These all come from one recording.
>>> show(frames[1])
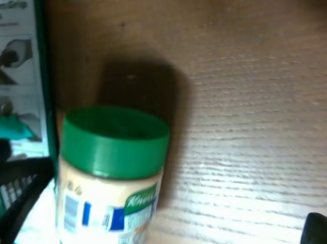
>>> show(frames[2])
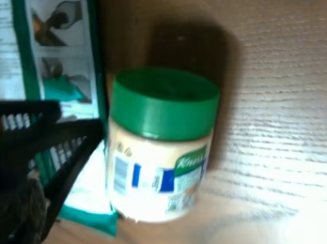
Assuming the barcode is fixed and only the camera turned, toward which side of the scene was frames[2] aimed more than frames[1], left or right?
Left
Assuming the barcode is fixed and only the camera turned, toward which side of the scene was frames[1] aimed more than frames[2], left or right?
Right
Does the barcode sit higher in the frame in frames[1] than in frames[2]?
No
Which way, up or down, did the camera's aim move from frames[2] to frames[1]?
Up
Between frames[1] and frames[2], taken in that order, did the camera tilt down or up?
Down
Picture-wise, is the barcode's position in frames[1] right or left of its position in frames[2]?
Left
